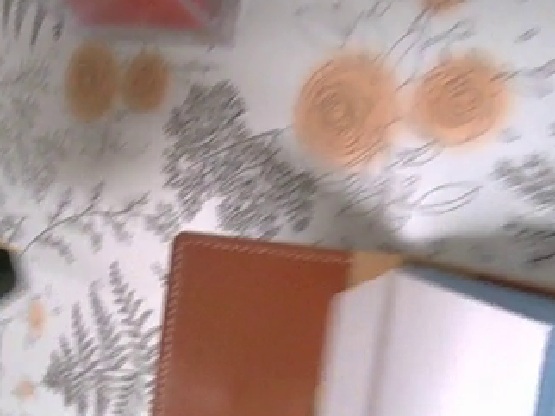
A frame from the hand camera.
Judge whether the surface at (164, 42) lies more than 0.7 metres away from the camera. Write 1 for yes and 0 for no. 0
